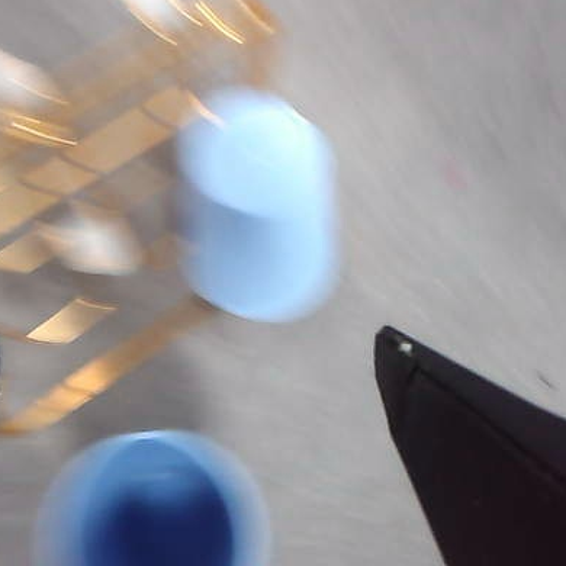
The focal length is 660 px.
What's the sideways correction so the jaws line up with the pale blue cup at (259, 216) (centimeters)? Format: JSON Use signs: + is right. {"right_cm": 3.0}
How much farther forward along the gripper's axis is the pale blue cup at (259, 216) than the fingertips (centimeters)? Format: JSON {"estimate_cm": 14.9}
